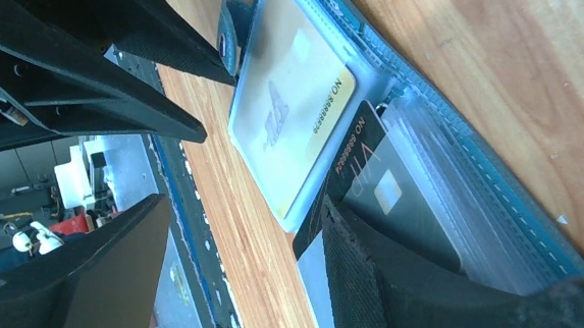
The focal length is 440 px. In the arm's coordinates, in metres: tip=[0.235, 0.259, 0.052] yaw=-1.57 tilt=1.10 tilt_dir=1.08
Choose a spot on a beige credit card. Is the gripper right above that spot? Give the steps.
Beige credit card: pixel (300, 82)
Spot straight below the gripper: (308, 183)
Offset right in the image ~ -0.007 m
Offset up in the image ~ 0.037 m
Image right, in the arm's axes = (cos(yaw), sin(yaw)) = (cos(-1.57), sin(-1.57)) = (0.001, -1.000)
Image up, in the arm's axes = (-sin(yaw), cos(yaw)) = (1.000, 0.001)
Move = offset right * image right + offset up * image up = -0.007 * (0.001, -1.000) + 0.037 * (1.000, 0.001) = (0.037, 0.007) m
Goal = tip + move = (0.235, 0.259) + (0.037, 0.007) = (0.272, 0.266) m
Distance to move = sqrt(0.037**2 + 0.007**2) = 0.038 m
Lined up (within 0.02 m)? 0.038 >= 0.02, so no
